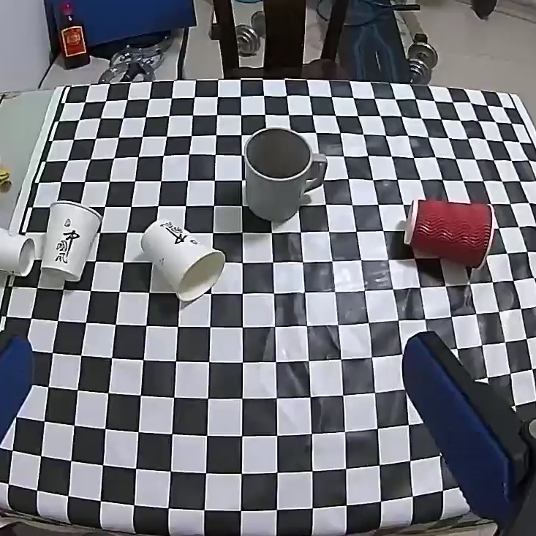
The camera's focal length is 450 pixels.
If the camera turned toward the white paper cup at x=183, y=257 and badly overshot, from which edge of the view would the white paper cup at x=183, y=257 leave, left or right?
Answer:
right
To shift a digital zoom from framing the red ribbed paper cup at x=450, y=232 to framing the white paper cup at x=183, y=257, which horizontal direction must the view pan in the image, left or right?
Answer:
left
